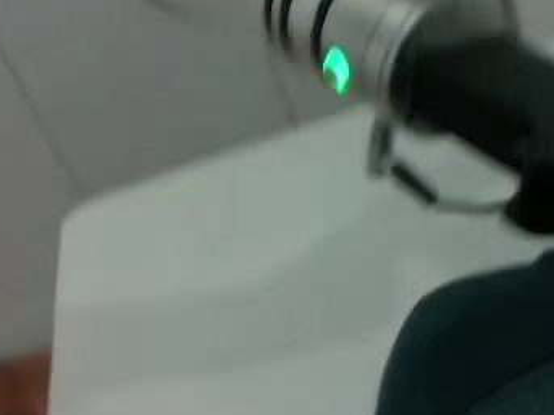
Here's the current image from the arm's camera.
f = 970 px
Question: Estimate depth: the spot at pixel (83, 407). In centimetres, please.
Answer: Roughly 56.9 centimetres.

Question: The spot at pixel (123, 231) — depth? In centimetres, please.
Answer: Looks like 72.7 centimetres.

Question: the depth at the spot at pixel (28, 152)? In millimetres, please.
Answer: Approximately 1458 millimetres.

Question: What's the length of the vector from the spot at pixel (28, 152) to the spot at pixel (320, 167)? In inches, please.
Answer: Roughly 32.6 inches in a straight line.

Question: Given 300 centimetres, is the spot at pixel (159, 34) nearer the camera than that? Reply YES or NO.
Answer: YES.

